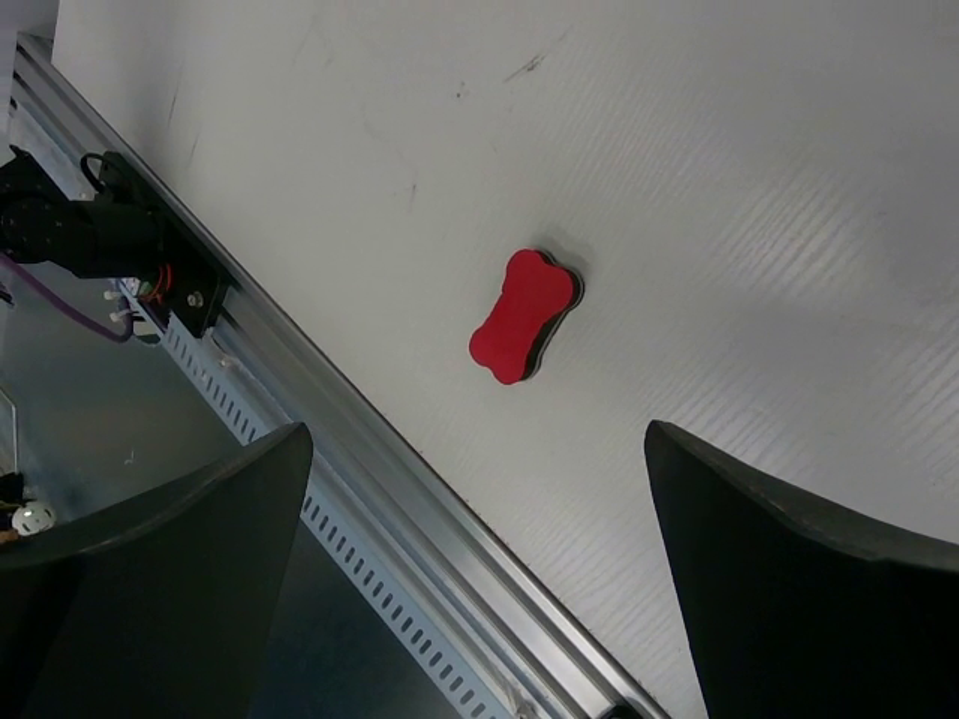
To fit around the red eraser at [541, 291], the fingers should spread 35 millimetres.
